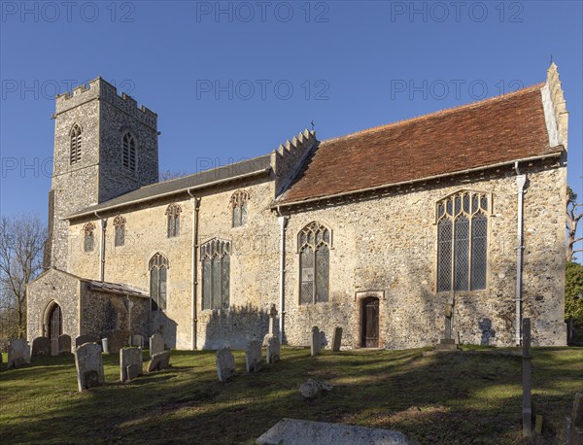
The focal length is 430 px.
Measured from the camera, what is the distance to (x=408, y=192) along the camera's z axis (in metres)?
15.8

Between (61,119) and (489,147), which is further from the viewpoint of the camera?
(61,119)

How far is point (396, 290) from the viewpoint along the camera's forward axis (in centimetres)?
1554

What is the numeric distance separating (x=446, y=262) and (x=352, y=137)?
893cm

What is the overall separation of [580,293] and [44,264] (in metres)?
33.0

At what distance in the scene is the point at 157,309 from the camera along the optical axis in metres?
21.8

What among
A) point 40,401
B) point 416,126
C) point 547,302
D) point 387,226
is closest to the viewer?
point 40,401

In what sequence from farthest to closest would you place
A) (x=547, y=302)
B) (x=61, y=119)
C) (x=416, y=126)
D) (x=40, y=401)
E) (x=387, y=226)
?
(x=61, y=119) > (x=416, y=126) > (x=387, y=226) > (x=547, y=302) > (x=40, y=401)

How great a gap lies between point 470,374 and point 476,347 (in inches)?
174

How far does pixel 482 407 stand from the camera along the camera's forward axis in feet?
23.4

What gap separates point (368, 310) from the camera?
16.2m

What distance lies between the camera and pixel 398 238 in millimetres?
15781

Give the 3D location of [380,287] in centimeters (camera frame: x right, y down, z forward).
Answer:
(331, 241, 1584)

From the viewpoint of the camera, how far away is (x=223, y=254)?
2009cm

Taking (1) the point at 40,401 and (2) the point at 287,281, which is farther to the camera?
(2) the point at 287,281

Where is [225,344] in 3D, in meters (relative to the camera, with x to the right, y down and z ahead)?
(-2.96, 5.51, 19.22)

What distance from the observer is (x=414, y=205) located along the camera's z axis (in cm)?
1561

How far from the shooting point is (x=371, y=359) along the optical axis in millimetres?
12211

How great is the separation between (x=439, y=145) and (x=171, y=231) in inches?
536

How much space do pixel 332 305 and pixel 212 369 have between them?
20.6 feet

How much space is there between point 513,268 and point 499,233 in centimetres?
121

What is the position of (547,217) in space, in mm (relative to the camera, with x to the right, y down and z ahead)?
(7979, -167, 13258)

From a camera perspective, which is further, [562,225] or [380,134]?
[380,134]
